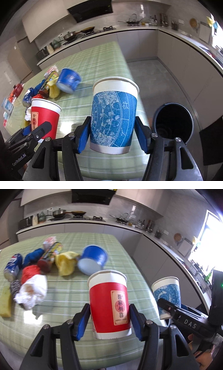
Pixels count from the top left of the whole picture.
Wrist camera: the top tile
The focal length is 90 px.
Estimate the distance between the camera and the round dark open-topped bin located at (x=173, y=122). Answer in cm. Just the number.
40.9
What is the distance between the camera and the surface at (x=125, y=41) (cm)? Just the number.
138.6
Determine whether the surface at (x=135, y=46) is positioned at a distance of less than 200 cm from the camera. Answer yes or no.
Yes
From the camera's viewpoint, is the surface at (x=71, y=94) closer in than the surface at (x=56, y=49)? Answer yes or no.
Yes
Could you estimate how far the surface at (x=172, y=156) is from the camera (cm)? Just the number.
4.6
Depth reading at the surface at (x=89, y=86) (cm)? Just the number.
26.0
i need the depth for the surface at (x=113, y=71)
Answer in cm. Just the number.
28.2
